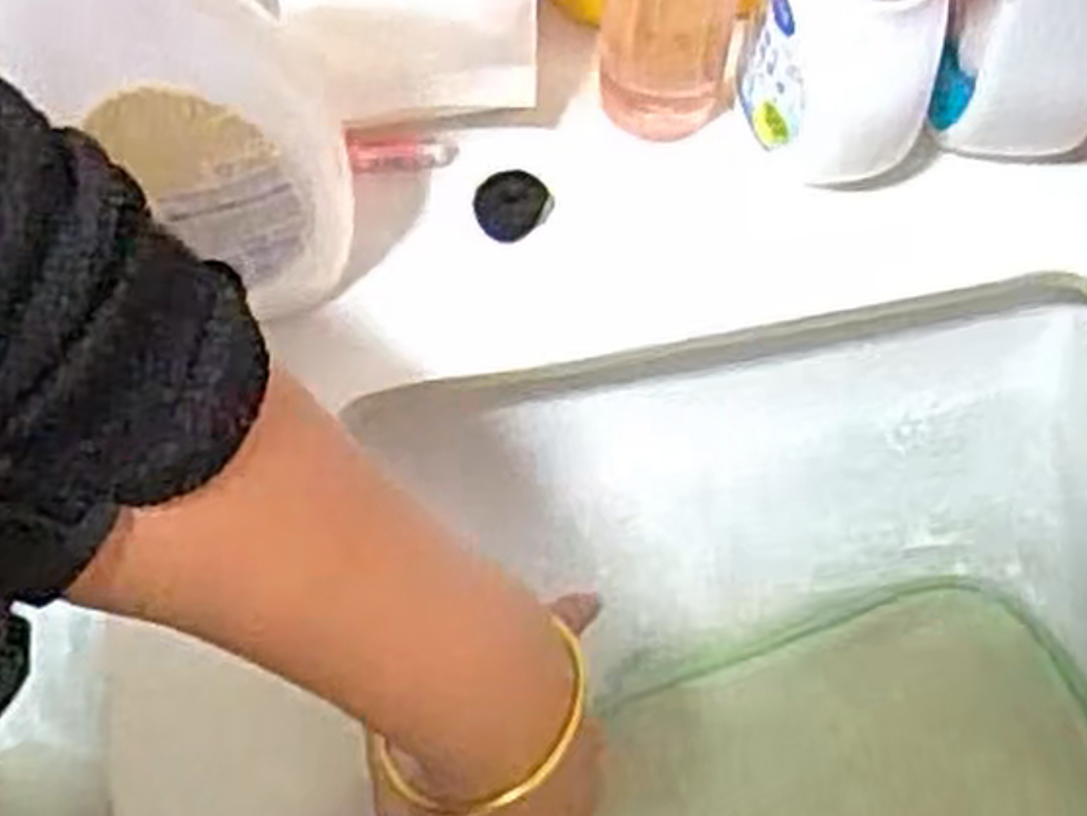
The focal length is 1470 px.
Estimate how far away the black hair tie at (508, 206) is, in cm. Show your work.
Endpoints: (472, 205), (554, 205)
True span ≈ 3.0 cm
Apparent span = 554 − 472 = 82 px
Depth = focal length × true span / apparent span = 1470 × 3.0 / 82 = 53.8 cm
